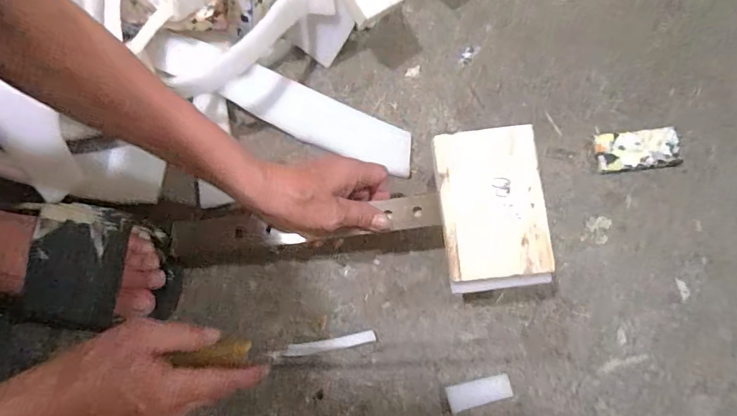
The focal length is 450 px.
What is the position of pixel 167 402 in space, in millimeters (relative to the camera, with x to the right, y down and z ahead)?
(-143, 138, 318)

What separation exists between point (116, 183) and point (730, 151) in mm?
694

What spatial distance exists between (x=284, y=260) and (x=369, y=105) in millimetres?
206

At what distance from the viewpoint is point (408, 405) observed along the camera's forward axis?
44.6cm

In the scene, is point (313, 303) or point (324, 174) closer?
point (324, 174)

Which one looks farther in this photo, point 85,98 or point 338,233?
point 338,233

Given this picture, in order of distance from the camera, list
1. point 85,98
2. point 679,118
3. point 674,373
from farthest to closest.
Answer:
point 679,118, point 674,373, point 85,98

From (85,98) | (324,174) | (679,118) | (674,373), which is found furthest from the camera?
(679,118)

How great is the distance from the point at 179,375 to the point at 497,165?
0.313m

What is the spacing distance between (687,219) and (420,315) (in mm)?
313

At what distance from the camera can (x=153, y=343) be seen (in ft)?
1.106

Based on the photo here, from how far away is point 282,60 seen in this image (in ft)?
1.804

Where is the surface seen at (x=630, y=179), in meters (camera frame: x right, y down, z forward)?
(0.292, -0.032, 0.504)

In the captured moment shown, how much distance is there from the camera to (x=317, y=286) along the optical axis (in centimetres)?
48.1

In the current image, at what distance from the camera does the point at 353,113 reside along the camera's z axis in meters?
0.517

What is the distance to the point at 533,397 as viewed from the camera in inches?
17.63

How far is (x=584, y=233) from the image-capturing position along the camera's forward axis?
49.1 cm

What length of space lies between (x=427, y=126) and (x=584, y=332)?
27.6 centimetres

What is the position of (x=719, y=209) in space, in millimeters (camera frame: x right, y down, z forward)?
(387, 2, 500)

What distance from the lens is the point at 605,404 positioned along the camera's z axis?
1.473 feet

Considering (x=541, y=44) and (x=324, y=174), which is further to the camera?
(x=541, y=44)

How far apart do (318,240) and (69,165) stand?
0.284 metres

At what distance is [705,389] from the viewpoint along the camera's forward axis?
17.78 inches
